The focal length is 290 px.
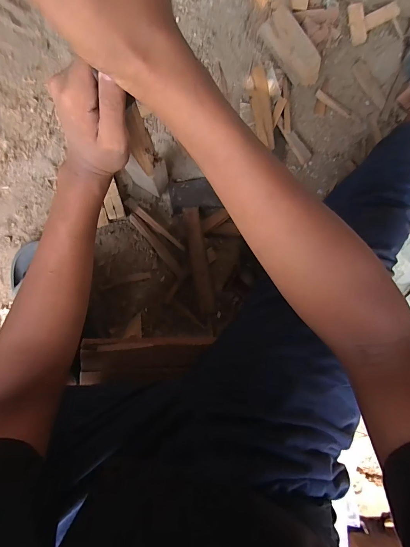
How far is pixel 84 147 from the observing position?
0.817ft

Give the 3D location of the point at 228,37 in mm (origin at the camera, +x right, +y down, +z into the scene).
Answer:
(45, -458, 563)

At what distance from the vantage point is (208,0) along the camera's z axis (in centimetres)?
53.8

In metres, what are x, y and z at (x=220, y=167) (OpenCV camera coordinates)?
(0.009, -0.063, 0.174)

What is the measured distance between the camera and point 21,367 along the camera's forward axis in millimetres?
258

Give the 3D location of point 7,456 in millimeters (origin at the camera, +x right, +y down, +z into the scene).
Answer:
(-153, 141, 224)

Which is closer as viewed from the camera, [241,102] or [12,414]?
[12,414]

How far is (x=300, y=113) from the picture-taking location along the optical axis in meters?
0.60

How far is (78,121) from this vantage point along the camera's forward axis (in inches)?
9.02

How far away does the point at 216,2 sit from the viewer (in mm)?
541

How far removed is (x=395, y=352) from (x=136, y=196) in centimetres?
49.2

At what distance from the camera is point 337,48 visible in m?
0.60

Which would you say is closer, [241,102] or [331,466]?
[331,466]

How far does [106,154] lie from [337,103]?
572 mm

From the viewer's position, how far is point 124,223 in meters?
0.56

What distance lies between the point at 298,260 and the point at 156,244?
0.41 m

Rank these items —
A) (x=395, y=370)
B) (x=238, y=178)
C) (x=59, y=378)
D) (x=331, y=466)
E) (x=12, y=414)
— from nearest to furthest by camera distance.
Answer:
(x=238, y=178) → (x=395, y=370) → (x=12, y=414) → (x=59, y=378) → (x=331, y=466)

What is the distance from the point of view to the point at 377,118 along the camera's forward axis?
0.62 metres

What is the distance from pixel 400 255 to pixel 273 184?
63.2cm

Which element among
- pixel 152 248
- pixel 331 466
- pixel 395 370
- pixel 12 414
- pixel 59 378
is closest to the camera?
pixel 395 370

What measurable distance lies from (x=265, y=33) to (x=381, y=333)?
0.60 m

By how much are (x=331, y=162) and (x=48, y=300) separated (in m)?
0.60

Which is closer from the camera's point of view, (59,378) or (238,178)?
(238,178)
